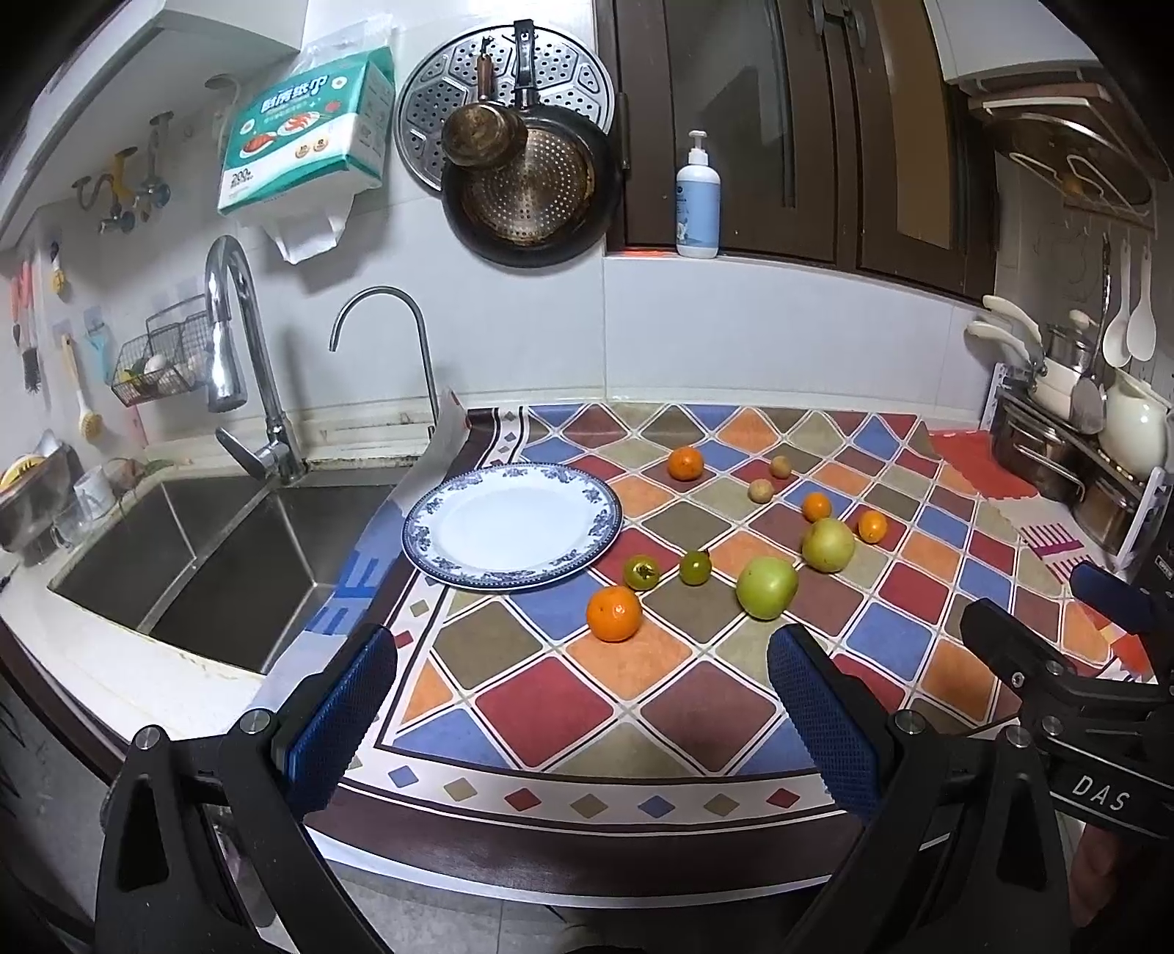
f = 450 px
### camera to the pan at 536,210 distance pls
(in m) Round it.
0.46 m.

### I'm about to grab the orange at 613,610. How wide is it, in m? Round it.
0.04 m.

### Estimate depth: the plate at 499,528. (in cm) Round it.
45 cm.

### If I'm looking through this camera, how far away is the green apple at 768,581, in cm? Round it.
31 cm.

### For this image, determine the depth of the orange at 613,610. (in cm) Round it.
31 cm.

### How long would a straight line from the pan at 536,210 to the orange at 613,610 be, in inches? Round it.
18 in.

